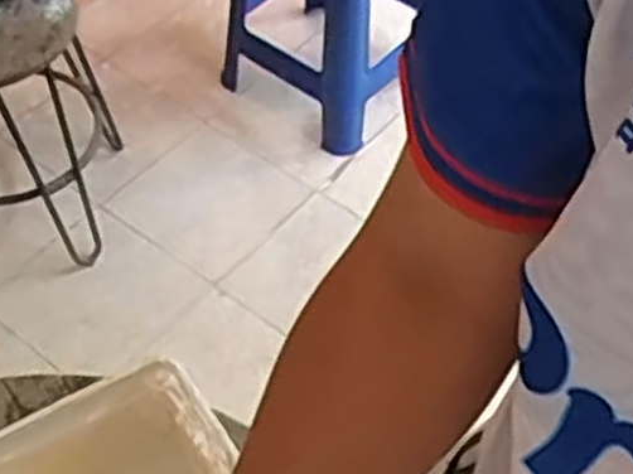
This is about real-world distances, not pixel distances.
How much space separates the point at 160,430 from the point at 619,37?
50.0 centimetres

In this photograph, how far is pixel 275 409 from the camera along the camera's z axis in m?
0.438

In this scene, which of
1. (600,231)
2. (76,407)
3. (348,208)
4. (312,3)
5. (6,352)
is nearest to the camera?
(600,231)

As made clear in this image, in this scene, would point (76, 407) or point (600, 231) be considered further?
point (76, 407)

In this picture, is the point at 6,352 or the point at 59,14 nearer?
the point at 59,14

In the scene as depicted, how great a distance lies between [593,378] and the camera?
29.3 centimetres

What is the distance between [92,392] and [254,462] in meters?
0.199

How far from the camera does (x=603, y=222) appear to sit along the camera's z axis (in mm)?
257

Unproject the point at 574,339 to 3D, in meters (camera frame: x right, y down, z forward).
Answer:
(0.078, 0.031, 0.289)

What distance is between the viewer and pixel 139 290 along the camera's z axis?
1769mm

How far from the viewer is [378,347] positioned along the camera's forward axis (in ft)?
1.393

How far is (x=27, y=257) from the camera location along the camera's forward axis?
1780mm

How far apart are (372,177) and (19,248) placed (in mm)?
697

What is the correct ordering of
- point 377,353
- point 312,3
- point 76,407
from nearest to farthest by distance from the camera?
point 377,353 → point 76,407 → point 312,3

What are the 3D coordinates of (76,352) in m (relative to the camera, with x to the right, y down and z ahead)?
(-0.431, 0.207, 1.706)

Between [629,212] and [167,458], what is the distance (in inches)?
20.28

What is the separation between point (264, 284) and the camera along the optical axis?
176.0 cm

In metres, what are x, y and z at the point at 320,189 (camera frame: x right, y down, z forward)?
(0.009, -0.094, 1.909)

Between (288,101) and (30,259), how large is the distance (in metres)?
0.648

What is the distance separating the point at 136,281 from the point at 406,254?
1418mm

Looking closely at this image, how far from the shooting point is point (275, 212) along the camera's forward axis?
6.168 feet

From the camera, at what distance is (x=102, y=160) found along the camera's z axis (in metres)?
1.917

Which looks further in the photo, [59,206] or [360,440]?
[59,206]
